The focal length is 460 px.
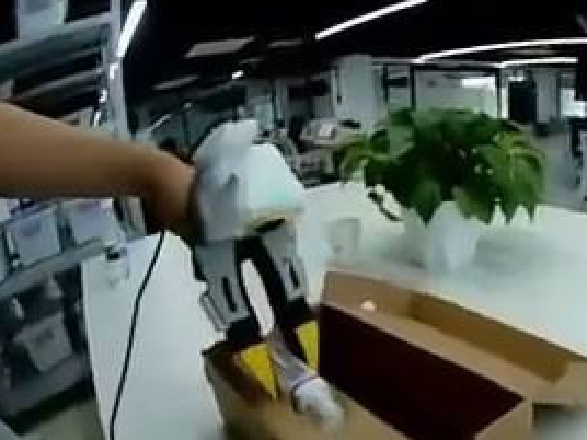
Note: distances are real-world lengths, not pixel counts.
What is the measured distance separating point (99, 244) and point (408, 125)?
6.184 feet

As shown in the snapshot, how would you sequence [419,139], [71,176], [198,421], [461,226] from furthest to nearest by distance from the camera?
[461,226]
[419,139]
[198,421]
[71,176]

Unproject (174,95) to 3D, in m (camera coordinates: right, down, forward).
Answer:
(-1.743, -1.783, 6.247)

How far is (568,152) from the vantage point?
446.9 cm

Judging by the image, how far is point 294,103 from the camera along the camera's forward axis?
638.9 centimetres

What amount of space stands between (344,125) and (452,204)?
225.65 inches

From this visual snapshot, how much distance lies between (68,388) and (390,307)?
2.437 m

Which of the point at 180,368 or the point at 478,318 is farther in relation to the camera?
the point at 180,368

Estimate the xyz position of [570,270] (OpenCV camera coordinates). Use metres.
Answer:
(0.487, 0.074, 0.716)

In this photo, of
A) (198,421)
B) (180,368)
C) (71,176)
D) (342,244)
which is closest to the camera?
(71,176)

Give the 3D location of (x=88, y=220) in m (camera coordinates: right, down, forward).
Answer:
(-1.059, -0.064, 2.230)

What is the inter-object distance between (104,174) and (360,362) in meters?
0.315

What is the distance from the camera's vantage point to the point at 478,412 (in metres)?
0.319

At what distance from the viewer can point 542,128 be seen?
519.3 centimetres

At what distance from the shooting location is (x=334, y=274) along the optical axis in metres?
0.542

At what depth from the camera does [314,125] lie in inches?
252.17

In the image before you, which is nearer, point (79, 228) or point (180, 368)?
point (180, 368)

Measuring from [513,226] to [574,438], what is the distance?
787 mm

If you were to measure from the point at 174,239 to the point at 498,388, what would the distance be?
4.449ft

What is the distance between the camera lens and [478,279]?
73.6 cm

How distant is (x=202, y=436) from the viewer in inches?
18.15

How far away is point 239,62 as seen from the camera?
6.273 m

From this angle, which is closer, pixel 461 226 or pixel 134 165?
pixel 134 165
